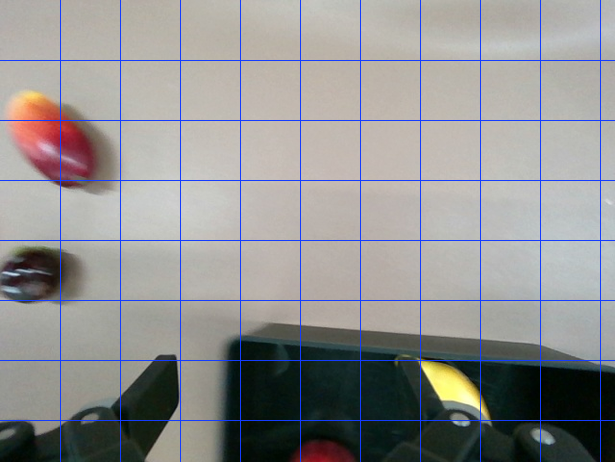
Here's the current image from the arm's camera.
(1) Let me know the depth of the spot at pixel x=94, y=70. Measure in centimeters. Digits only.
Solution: 44.6
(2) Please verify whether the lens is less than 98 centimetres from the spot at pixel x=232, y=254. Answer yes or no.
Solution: Yes
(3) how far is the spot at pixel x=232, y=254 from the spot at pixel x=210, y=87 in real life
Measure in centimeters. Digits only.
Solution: 19.5
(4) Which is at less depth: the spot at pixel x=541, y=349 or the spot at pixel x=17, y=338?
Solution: spot at pixel x=541, y=349
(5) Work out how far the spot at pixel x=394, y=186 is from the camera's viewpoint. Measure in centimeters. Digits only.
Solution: 40.3
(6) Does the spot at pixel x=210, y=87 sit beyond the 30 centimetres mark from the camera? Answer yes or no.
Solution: Yes
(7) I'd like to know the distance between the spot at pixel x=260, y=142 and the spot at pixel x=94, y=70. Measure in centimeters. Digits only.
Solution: 22.7
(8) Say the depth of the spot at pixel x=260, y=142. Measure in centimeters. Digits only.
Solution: 42.0
